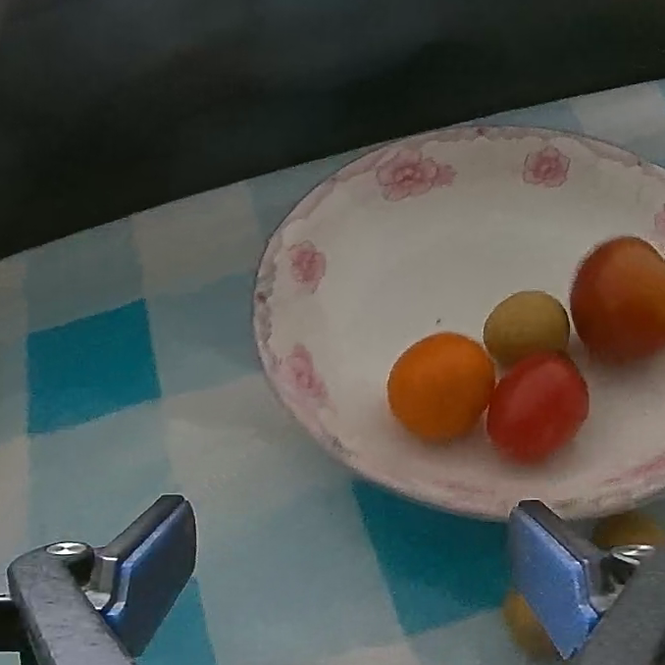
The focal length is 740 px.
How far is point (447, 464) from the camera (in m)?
0.23
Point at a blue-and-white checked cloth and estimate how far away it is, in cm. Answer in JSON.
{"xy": [93, 366], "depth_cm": 28.2}
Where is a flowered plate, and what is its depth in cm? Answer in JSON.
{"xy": [404, 246], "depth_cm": 29.4}
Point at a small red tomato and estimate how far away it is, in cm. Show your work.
Pixel: (540, 401)
Opposite edges: (496, 448), (576, 368)
Apparent span = √((576 − 496)² + (448 − 368)²) = 113 px
True span ≈ 3.5 cm
Depth = focal length × true span ÷ apparent span = 740 × 3.5 ÷ 113 = 22.9 cm
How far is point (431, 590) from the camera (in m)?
0.21
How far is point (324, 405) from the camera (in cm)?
23.3
